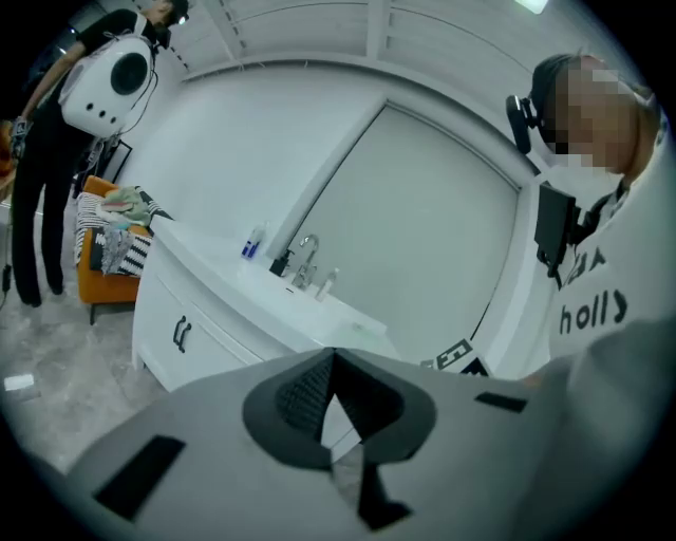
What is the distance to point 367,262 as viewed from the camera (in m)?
1.027

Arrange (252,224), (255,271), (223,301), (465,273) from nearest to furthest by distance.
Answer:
(223,301), (255,271), (252,224), (465,273)

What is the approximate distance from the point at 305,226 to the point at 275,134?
2.513ft

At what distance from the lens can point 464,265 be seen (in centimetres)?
99.3

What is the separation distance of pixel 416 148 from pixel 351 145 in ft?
1.778

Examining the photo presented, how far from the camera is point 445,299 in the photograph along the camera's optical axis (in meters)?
1.000

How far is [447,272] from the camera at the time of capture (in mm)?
1000

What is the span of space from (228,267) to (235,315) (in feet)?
0.541

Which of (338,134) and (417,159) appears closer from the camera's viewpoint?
(338,134)

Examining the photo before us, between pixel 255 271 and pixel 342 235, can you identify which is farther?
pixel 342 235

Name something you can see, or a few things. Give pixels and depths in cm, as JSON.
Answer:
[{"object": "vanity", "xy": [211, 318], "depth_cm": 37.0}]

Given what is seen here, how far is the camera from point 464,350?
0.158m

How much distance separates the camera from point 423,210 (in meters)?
1.014

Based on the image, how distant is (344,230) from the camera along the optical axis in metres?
1.038

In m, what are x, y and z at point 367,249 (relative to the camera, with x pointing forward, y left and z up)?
(1.029, -0.204, 0.136)

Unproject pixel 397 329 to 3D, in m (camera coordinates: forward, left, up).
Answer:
(1.014, -0.422, -0.402)

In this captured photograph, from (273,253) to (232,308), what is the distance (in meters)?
0.664

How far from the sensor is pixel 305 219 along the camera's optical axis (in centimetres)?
105.3
